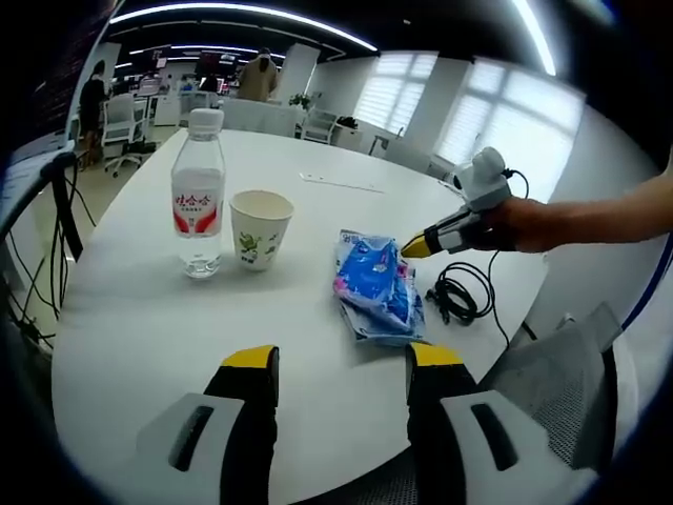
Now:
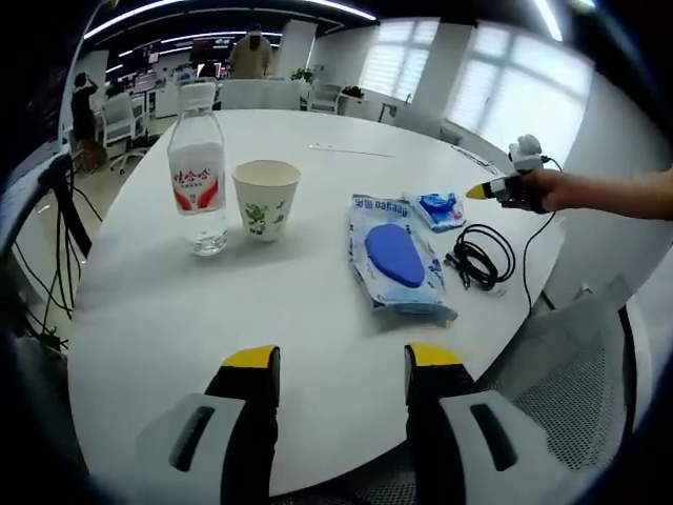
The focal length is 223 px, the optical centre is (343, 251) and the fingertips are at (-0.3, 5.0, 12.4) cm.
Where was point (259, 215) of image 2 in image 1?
[252, 244]
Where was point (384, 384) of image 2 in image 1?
[370, 408]
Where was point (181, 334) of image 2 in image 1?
[169, 349]
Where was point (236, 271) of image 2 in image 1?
[226, 295]
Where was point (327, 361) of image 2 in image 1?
[313, 386]
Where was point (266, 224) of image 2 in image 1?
[258, 254]
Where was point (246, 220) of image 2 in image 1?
[239, 248]
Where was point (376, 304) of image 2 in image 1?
[359, 336]
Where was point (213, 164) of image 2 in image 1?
[214, 192]
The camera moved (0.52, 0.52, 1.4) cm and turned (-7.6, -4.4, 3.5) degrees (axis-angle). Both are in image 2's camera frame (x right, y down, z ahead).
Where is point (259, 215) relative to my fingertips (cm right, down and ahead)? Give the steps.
In image 1: (252, 244)
Lens distortion: small
Corrected for the turn = (252, 244) rotated by (7.6, 4.4, -3.5) degrees = (269, 220)
Parallax in x = 269 - 259 = 10 px
Pixels from centre = 269 - 343 = -74 px
Depth = (focal length * move right - pixels from centre * move ahead) / parallax = (223 * 0.52 - (-74) * 1.4) / 10 = (115.96 - (-103.6)) / 10 = 219.56 / 10 = 22.0 cm
Right of the camera: about -8.8 cm
Down from the camera: about -3.8 cm
Offset = (right, down, depth) - fingertips = (-8.8, -3.8, 22.0) - (-0.3, 5.0, 12.4) = (-8.5, -8.8, 9.6) cm
Between the fingers? no
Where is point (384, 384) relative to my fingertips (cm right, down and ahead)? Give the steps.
In image 1: (370, 408)
Lens distortion: too large to triangulate
Depth: about 16.6 cm
Right of the camera: about 3.6 cm
Down from the camera: about 11.5 cm
Offset = (right, down, depth) - fingertips = (3.6, 11.5, 16.6) - (-0.3, 5.0, 12.4) = (3.9, 6.5, 4.2) cm
Between the fingers? no
